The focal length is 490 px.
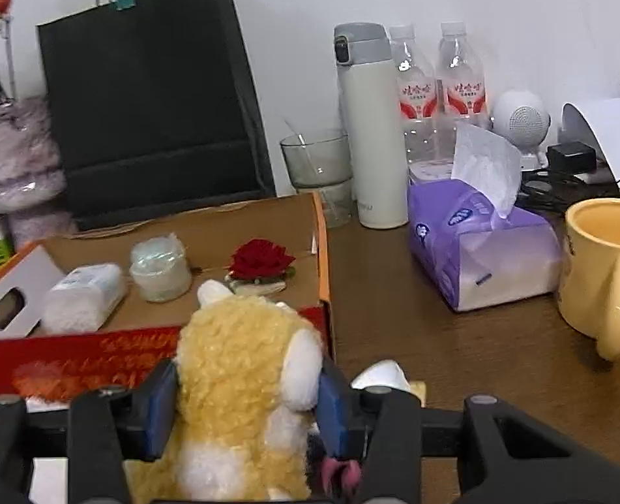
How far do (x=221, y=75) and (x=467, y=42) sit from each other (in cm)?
31.5

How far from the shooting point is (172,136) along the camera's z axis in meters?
0.54

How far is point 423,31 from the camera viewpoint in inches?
22.91

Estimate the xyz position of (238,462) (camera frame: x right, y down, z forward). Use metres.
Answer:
(-0.016, 0.051, 0.109)

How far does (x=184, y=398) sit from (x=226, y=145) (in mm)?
451

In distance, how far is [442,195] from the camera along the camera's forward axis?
430 millimetres

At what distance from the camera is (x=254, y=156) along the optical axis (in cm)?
53.9

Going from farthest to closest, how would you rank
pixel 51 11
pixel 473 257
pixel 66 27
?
pixel 51 11
pixel 66 27
pixel 473 257

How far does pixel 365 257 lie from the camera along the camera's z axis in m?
0.49

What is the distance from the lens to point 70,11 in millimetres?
566

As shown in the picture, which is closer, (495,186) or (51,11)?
(495,186)

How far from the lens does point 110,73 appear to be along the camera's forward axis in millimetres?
513

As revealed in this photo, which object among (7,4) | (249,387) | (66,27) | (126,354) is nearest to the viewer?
(249,387)

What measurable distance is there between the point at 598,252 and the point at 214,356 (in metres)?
0.27

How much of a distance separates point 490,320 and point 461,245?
0.06 metres

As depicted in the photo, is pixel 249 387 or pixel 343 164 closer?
pixel 249 387

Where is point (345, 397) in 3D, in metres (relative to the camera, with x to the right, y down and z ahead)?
(0.008, 0.032, 0.105)

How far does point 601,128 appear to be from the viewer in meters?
0.53

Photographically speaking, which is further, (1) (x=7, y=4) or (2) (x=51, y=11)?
(2) (x=51, y=11)

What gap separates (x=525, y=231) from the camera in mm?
347

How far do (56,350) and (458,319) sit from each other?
29.5 cm

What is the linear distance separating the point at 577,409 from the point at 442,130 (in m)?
0.41

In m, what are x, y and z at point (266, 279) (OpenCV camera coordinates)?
(-0.040, 0.025, 0.452)
